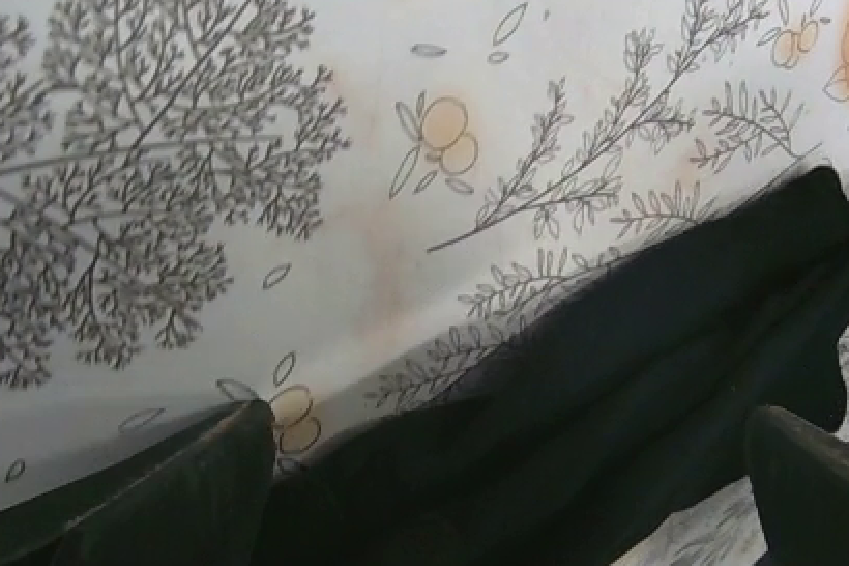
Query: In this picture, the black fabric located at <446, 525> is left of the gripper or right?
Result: left
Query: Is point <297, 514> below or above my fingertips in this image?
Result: below
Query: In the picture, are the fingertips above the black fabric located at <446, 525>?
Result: yes
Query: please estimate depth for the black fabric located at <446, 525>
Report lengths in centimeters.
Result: 17.7cm
